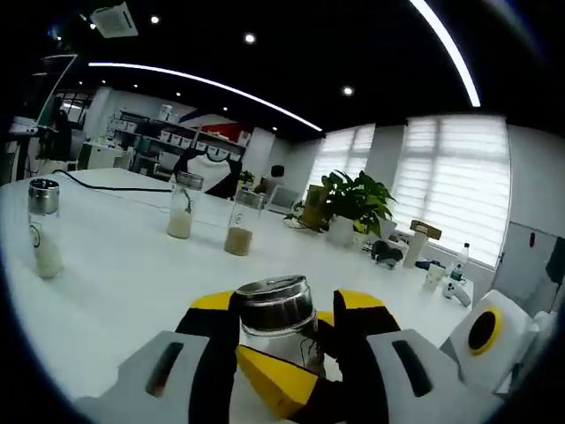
camera proximity pixel (186, 215) vs pixel (382, 276): pixel (186, 215)
camera range to pixel (365, 208): 76.9 cm
farther of pixel (429, 321) and pixel (160, 170): pixel (160, 170)
camera-to-pixel (299, 263) distance: 42.1 cm
estimated 3D distance, pixel (160, 170) to pixel (186, 215): 428.9 cm
